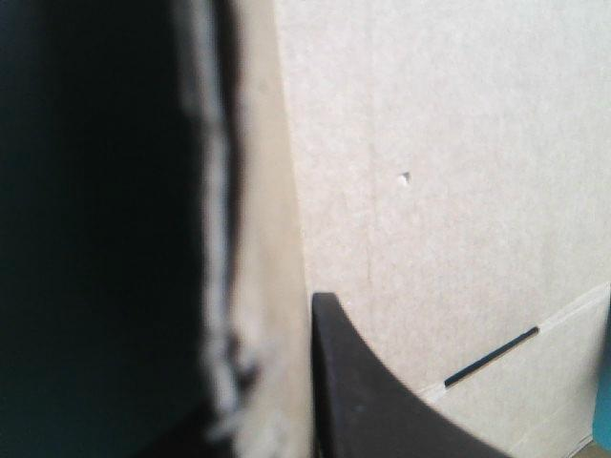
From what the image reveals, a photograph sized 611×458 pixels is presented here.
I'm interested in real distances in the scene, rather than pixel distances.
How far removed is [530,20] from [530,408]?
196mm

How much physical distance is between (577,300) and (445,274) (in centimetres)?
10.5

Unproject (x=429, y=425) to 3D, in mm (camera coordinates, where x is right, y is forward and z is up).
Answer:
(17, 65, -30)

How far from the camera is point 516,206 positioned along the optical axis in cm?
20.8

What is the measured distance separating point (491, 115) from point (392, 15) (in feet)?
0.20

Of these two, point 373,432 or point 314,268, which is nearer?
point 373,432

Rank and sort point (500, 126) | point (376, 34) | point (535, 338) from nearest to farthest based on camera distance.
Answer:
point (376, 34) < point (500, 126) < point (535, 338)

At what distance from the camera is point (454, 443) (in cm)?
6.0

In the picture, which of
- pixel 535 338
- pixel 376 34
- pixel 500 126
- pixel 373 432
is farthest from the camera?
pixel 535 338

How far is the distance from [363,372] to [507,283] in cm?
16.1

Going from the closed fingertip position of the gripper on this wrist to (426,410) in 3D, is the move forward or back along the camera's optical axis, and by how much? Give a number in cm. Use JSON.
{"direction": "back", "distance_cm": 5.1}

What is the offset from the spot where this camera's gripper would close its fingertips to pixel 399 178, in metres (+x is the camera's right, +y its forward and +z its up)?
(0.033, 0.050, 0.041)

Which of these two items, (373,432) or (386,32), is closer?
(373,432)

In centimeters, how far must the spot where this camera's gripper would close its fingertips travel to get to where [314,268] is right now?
4.3

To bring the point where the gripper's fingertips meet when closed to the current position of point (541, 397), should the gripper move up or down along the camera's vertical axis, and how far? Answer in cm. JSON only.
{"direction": "down", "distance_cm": 7.2}

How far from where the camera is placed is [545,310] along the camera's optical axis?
0.24 m

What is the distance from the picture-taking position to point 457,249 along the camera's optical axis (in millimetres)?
195

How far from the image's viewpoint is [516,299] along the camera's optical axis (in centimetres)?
22.4

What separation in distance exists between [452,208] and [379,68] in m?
0.07

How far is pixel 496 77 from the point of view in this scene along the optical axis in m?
0.18

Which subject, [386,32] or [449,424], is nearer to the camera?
[449,424]

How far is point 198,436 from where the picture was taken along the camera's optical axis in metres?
0.06

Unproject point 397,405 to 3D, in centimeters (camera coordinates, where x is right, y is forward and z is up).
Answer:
(1.4, 7.0, -3.0)

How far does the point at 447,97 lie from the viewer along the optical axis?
6.77 inches

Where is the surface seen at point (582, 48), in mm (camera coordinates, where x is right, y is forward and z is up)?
(119, 204, 67)

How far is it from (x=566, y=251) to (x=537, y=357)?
5.7cm

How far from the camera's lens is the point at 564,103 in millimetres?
207
